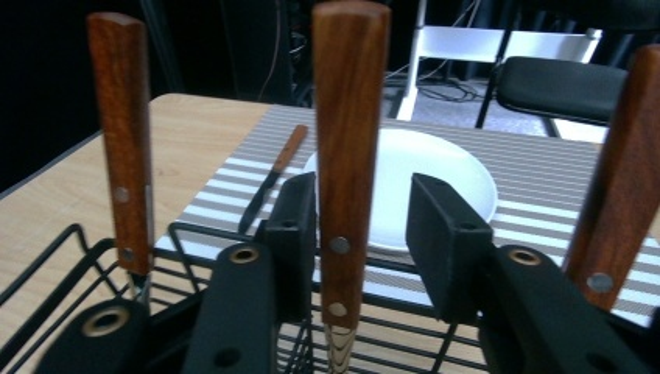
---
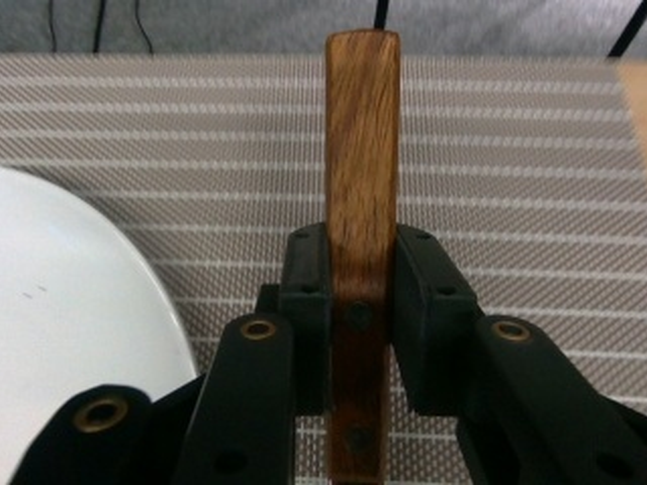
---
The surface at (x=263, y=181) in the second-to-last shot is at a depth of three hundred eighty-eight millimetres.
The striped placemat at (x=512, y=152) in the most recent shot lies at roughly one hundred sixty-four millimetres from the camera.
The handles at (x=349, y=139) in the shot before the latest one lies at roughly eighty-two millimetres from the camera.
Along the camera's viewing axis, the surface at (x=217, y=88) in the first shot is one thousand six hundred eight millimetres out.
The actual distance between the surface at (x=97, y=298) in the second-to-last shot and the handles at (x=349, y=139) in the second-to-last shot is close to two hundred ninety-one millimetres.
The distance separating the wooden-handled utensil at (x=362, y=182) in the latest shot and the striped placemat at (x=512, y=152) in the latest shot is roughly ninety-nine millimetres.
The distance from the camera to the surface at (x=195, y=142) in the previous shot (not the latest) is four hundred fifty-six millimetres.
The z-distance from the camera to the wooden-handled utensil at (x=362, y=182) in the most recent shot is eighty-nine millimetres.
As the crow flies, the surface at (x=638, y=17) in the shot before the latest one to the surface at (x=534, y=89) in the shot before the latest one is two hundred sixty-five millimetres.
